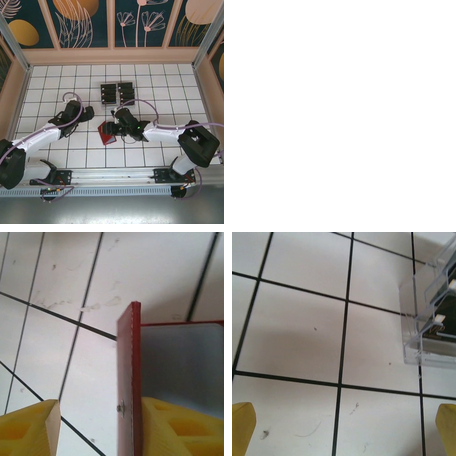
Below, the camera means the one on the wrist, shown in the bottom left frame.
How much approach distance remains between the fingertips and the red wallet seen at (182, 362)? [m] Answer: Approximately 0.047m.
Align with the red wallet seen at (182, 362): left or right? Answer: Hmm, right.
